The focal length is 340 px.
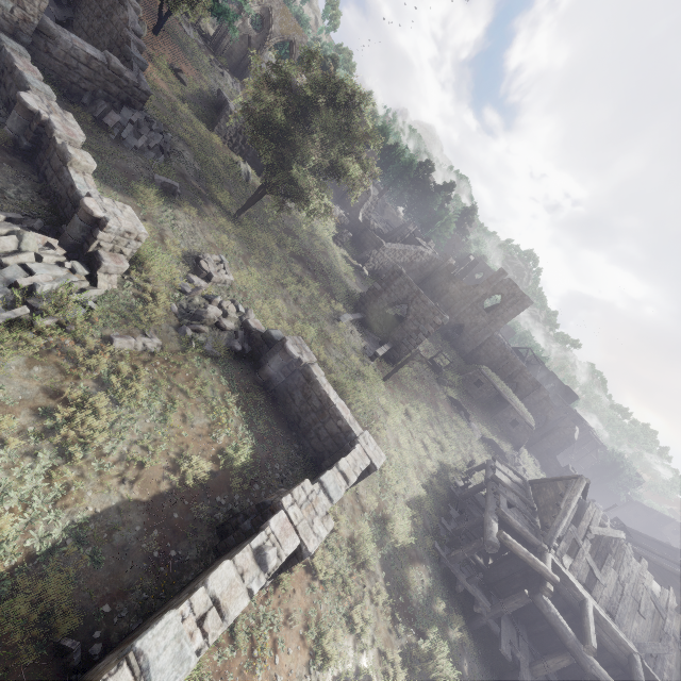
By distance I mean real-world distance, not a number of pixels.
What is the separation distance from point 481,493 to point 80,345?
25.7m

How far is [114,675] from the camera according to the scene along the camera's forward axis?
13.1 ft

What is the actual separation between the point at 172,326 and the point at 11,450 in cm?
584

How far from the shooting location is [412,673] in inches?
420

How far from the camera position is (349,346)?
21.2 m

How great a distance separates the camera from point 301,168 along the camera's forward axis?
15.5 metres

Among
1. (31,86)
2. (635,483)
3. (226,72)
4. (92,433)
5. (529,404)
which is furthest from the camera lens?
(635,483)

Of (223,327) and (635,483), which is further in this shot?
(635,483)

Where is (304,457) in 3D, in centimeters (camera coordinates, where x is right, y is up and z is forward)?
(-133, -434, 1268)

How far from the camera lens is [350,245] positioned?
130 feet

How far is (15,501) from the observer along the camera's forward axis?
612cm

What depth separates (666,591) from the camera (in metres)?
16.6

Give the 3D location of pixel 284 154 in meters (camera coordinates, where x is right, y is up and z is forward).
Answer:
(-2.78, 9.24, 16.95)

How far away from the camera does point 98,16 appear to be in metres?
16.9

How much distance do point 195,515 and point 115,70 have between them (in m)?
18.9

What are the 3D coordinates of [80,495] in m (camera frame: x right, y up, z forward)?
(-5.29, -3.15, 6.92)

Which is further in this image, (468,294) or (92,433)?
(468,294)

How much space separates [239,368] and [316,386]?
9.84 ft

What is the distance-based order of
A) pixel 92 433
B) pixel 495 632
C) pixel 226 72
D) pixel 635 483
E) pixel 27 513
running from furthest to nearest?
pixel 635 483, pixel 226 72, pixel 495 632, pixel 92 433, pixel 27 513

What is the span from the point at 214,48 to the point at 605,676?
60.7m

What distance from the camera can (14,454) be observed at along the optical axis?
21.4ft

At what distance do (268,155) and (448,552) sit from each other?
66.6 ft

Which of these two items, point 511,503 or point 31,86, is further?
point 511,503
